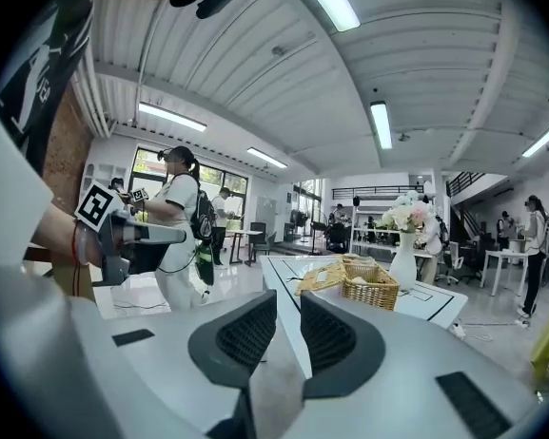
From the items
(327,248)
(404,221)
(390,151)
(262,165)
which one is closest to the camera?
(404,221)

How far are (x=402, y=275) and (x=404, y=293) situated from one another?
0.069 m

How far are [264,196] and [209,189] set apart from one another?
190.9 centimetres

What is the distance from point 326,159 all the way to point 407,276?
3.897m

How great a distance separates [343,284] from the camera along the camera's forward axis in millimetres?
286

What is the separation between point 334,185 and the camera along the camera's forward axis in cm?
548.7

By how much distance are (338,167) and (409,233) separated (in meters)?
4.219

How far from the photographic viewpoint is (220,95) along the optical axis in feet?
5.986

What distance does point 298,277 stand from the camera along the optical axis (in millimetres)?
554

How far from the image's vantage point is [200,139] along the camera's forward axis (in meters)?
3.193

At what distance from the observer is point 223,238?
9.082 feet

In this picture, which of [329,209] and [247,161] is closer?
[247,161]

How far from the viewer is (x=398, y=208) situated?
0.387m

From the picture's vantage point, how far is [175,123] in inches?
97.97

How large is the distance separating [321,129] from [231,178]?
10.916ft

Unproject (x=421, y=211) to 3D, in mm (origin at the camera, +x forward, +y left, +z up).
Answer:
(311, -448, 25)

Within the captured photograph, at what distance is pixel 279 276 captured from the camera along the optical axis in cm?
57.4

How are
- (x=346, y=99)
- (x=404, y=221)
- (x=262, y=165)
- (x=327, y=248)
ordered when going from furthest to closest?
(x=262, y=165) → (x=327, y=248) → (x=346, y=99) → (x=404, y=221)

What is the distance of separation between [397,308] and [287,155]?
11.732ft

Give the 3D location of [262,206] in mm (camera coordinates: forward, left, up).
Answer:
(4848, 421, 433)

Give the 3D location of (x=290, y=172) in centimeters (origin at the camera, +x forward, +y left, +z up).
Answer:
(484.5, -55.0, 164.7)

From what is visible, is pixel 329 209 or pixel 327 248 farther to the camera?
pixel 329 209

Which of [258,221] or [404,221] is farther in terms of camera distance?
[258,221]
